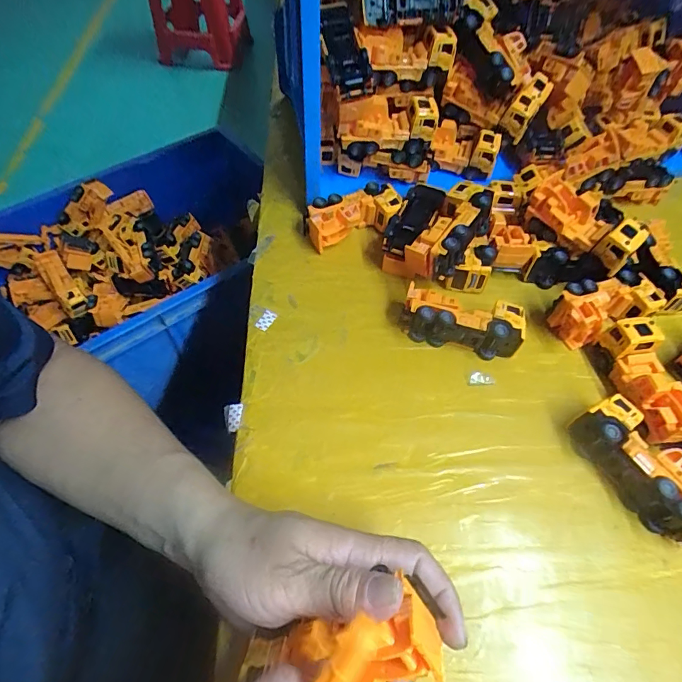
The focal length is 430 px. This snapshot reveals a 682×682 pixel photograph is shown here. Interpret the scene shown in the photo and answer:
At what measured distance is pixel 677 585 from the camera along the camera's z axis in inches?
11.25

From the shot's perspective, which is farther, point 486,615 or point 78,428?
point 78,428

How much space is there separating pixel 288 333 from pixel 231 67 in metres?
2.303

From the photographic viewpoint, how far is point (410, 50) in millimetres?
421

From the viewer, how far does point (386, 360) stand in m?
0.374

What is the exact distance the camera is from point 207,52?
2043mm

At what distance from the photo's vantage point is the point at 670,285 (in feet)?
1.312

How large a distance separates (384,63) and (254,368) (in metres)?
0.318

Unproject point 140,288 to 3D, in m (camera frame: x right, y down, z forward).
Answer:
(-0.319, -0.084, 0.681)

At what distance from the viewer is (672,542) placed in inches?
11.81

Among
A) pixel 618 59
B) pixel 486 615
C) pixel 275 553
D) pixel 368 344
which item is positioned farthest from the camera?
pixel 618 59

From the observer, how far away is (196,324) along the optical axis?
2.139ft

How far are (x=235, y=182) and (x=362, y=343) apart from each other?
0.578 m

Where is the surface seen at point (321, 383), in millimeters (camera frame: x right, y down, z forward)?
(-16, 36, 360)

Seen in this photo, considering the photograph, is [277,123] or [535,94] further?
[277,123]

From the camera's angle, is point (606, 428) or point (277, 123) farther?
point (277, 123)

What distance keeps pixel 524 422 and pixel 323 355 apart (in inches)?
6.90

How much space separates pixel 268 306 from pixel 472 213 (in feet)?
0.665

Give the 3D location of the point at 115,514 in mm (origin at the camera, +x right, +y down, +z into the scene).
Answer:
(-149, 115, 282)

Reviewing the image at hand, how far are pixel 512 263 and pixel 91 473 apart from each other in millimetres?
397

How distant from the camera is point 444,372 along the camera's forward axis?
0.371 m

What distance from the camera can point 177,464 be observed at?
27.6 cm

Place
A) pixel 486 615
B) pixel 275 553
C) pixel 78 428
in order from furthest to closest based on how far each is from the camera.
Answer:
pixel 78 428 > pixel 486 615 > pixel 275 553
